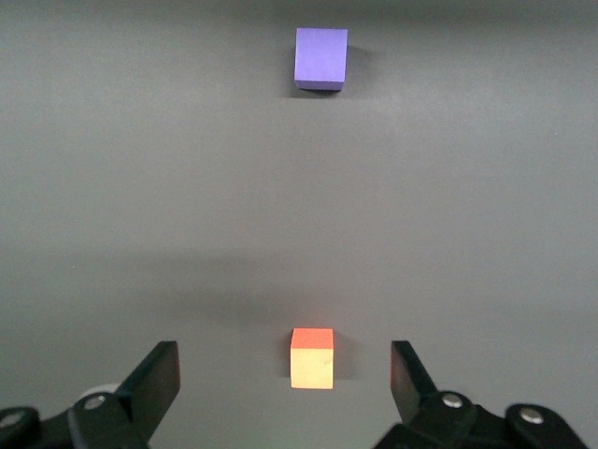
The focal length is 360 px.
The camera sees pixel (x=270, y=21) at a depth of 484 mm.
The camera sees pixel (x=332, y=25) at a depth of 481 mm.
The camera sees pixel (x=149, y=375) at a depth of 123 mm.
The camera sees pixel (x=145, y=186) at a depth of 538 mm.
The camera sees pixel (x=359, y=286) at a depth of 549 mm.
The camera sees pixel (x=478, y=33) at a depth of 472 mm.
